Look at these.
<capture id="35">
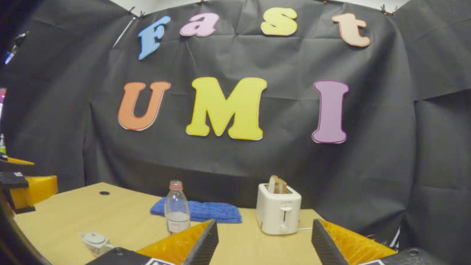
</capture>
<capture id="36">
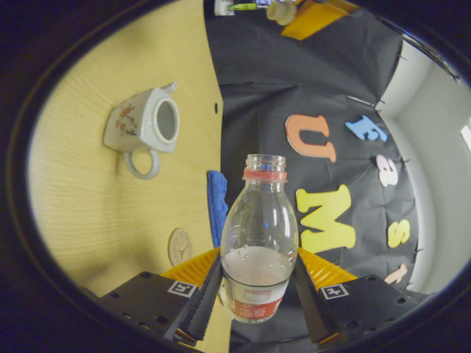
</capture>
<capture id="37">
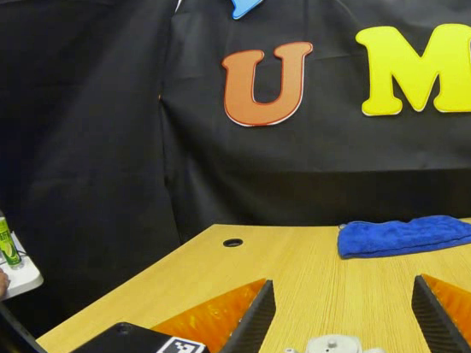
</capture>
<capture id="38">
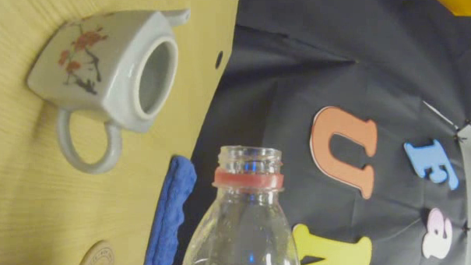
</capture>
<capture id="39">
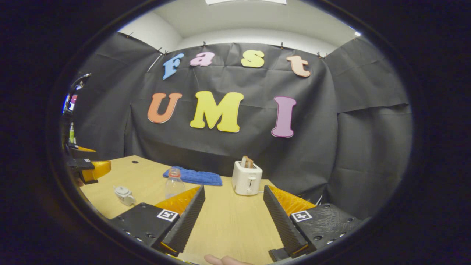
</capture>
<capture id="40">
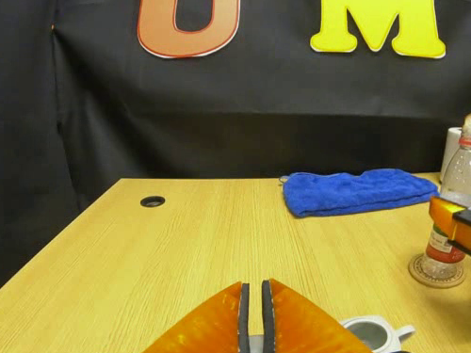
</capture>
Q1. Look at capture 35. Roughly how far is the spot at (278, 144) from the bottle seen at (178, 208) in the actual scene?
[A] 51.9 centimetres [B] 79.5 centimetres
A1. [A] 51.9 centimetres

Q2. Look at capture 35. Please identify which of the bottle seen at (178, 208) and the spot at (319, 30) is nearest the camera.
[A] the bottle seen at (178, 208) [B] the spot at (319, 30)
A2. [A] the bottle seen at (178, 208)

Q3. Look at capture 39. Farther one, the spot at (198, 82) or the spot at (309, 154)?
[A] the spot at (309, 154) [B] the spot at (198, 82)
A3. [B] the spot at (198, 82)

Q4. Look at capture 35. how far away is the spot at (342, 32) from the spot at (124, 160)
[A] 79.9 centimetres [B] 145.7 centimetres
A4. [B] 145.7 centimetres

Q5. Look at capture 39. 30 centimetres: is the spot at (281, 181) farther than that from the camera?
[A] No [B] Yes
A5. [B] Yes

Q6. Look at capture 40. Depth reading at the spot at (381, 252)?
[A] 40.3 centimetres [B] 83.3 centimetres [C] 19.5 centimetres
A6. [A] 40.3 centimetres

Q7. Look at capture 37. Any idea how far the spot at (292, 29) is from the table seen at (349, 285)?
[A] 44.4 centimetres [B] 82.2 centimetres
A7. [B] 82.2 centimetres

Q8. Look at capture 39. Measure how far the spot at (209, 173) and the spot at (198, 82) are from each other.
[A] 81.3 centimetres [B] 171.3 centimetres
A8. [A] 81.3 centimetres

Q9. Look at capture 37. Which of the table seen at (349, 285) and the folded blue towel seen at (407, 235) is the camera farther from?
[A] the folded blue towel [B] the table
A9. [A] the folded blue towel

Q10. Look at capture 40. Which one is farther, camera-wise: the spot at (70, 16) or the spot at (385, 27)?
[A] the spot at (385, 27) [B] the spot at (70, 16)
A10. [B] the spot at (70, 16)

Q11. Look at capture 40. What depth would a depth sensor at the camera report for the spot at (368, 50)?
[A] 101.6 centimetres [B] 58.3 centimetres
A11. [B] 58.3 centimetres

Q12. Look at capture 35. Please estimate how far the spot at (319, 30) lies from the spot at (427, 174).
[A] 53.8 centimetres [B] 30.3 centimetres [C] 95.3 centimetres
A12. [C] 95.3 centimetres

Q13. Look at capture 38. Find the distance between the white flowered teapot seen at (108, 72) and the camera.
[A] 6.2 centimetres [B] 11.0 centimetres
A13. [B] 11.0 centimetres

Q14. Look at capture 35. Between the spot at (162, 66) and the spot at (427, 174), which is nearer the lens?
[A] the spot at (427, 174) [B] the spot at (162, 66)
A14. [A] the spot at (427, 174)

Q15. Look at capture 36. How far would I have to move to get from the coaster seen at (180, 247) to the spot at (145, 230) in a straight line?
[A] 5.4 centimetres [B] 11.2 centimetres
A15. [B] 11.2 centimetres

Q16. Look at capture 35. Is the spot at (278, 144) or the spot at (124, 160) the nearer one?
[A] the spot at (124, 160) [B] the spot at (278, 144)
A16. [B] the spot at (278, 144)

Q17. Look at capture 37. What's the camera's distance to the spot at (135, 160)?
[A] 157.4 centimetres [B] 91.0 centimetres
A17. [B] 91.0 centimetres

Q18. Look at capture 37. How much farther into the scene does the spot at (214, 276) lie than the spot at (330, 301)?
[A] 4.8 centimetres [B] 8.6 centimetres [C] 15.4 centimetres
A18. [C] 15.4 centimetres

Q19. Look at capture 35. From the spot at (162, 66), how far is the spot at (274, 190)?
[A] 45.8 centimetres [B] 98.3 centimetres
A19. [B] 98.3 centimetres

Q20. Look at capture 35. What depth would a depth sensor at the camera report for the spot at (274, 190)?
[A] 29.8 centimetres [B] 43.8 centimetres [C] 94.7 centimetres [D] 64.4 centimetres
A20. [D] 64.4 centimetres

